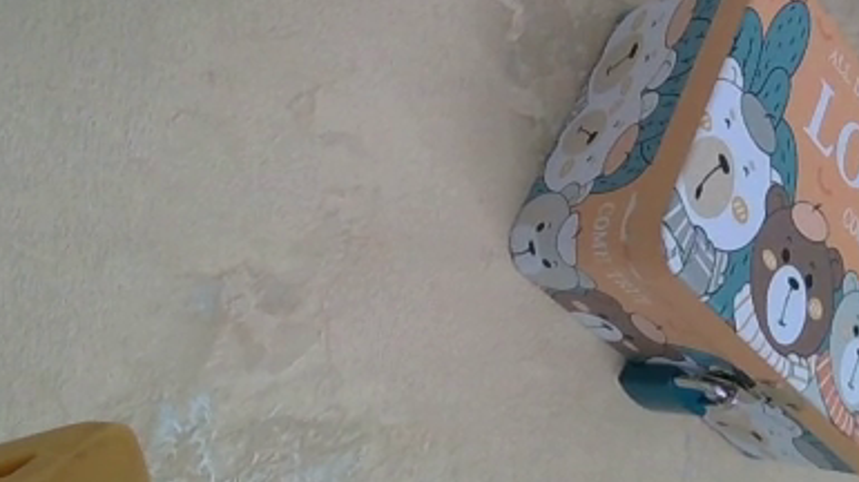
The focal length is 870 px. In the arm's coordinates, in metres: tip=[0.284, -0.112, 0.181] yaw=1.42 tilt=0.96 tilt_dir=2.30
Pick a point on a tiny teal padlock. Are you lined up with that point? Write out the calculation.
Tiny teal padlock: pixel (661, 387)
Going straight down, the gripper lands at: (112, 377)
Gap right in the picture ≈ 0.182 m
Gap up in the picture ≈ -0.006 m
Picture right, in the arm's axes = (cos(yaw), sin(yaw)) = (cos(1.42), sin(1.42)) = (0.150, 0.989)
Picture up, in the arm's axes = (-sin(yaw), cos(yaw)) = (-0.989, 0.150)
Move = gap right × picture right + gap up × picture up = 0.182 × (0.150, 0.989) + (-0.006) × (-0.989, 0.150) = (0.033, 0.179) m
New position = tip + move = (0.284, -0.112) + (0.033, 0.179) = (0.317, 0.067) m
Distance to move = √(0.033² + 0.179²) = 0.182 m
Lined up (within 0.02 m)? 0.182 ≥ 0.02, so no
